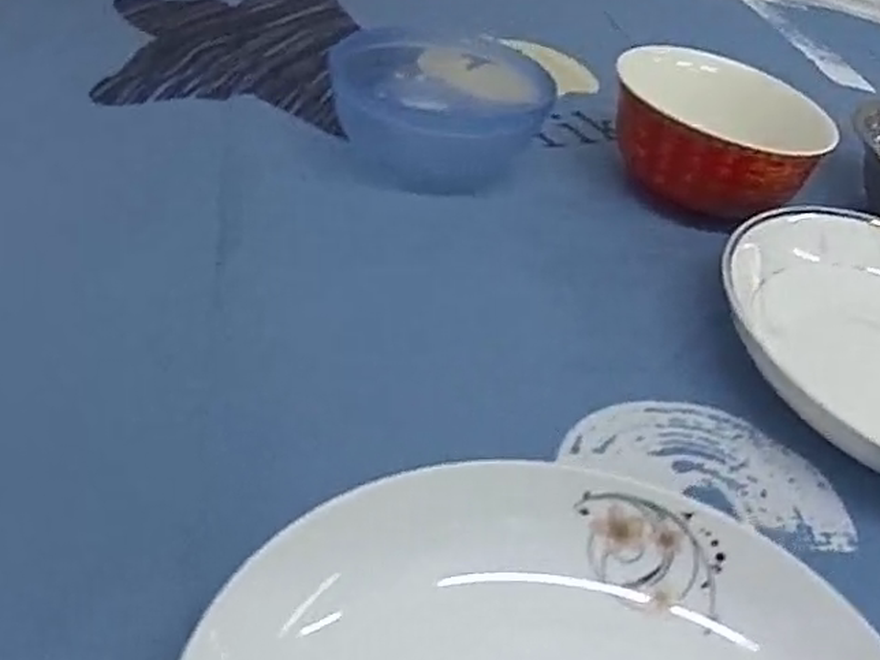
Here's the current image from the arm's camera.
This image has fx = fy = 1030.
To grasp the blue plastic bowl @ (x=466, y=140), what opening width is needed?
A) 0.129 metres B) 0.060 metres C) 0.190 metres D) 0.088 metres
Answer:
D
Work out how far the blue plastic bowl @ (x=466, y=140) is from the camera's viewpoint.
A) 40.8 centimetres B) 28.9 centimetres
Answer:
A
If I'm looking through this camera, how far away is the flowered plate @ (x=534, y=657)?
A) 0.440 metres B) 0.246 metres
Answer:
B
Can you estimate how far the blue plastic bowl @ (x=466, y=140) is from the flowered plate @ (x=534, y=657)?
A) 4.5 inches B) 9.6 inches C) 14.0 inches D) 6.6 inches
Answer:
B
